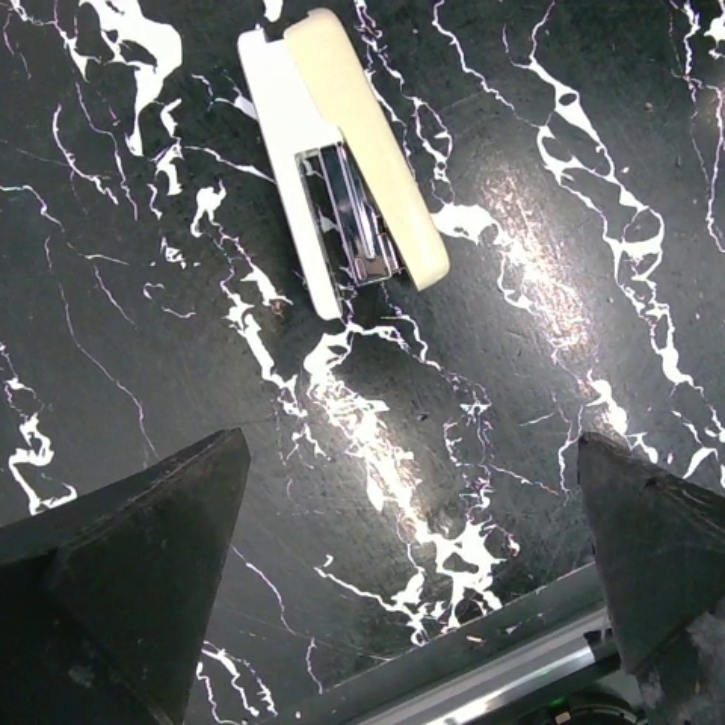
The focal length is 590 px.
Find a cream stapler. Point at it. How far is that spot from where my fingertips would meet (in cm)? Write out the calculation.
Where the fingertips would meet: at (408, 444), depth ≈ 14.9 cm
Cream stapler: at (325, 124), depth ≈ 20.8 cm
Ahead = object depth - fingertip depth = 20.8 - 14.9 = 5.9 cm
Right of the fingertips ≈ -3.0 cm
Down from the fingertips ≈ -10.6 cm
Straight-line distance = √(ahead² + right² + down²) = √(5.9² + (-3.0)² + (-10.6)²) = 12.5 cm
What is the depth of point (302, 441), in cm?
26.2
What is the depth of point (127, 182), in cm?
23.2
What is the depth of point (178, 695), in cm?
10.9
